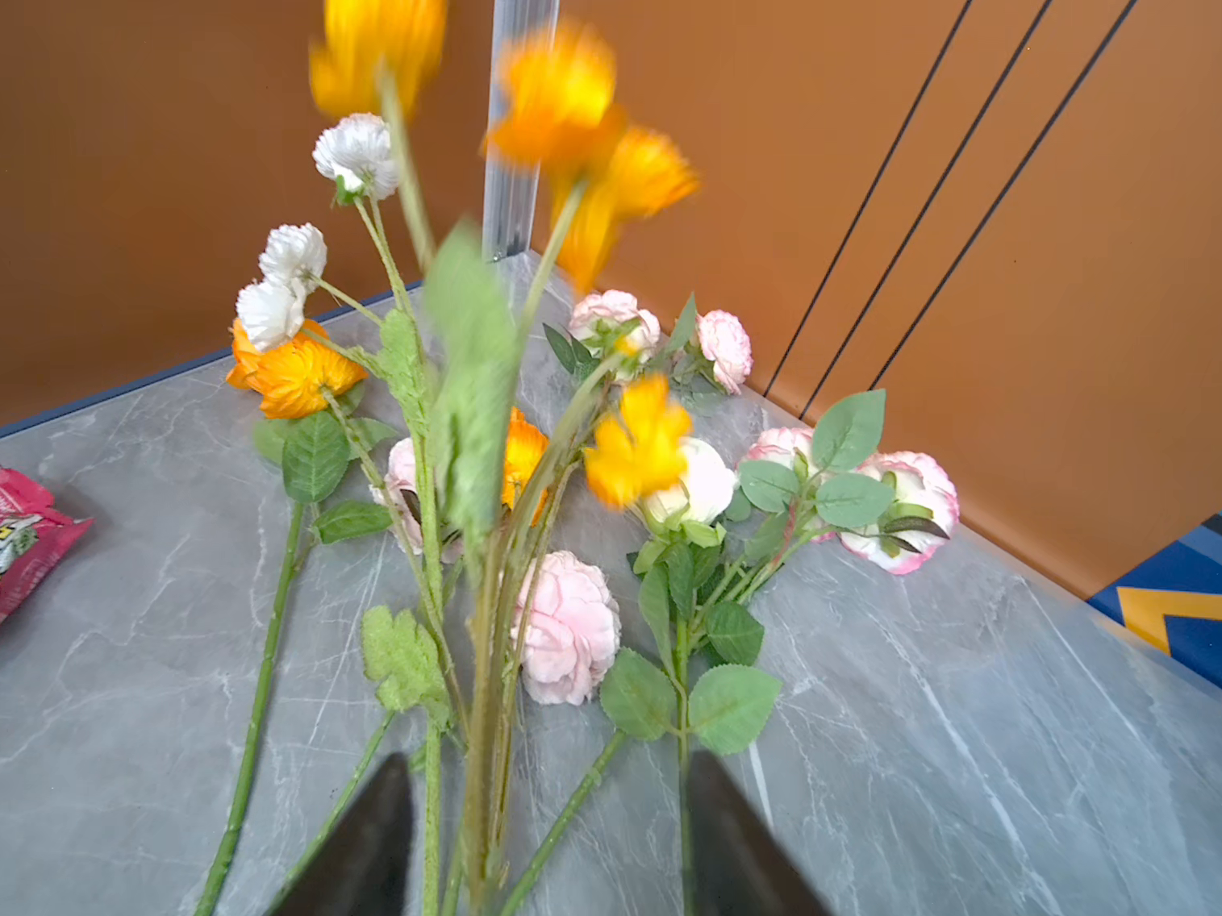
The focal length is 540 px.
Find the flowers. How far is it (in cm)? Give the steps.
Position in the image: (567, 623)
Opposite edges: (528, 624), (619, 634)
Size in pixels = √((619 − 528)² + (634 − 624)²) = 92 px
Real size ≈ 4.7 cm
Distance from the camera = focal length × real size / size in pixels = 540 × 4.7 / 92 = 27.6 cm
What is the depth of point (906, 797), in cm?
27.5
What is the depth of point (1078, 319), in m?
0.347
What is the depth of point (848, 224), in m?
0.412
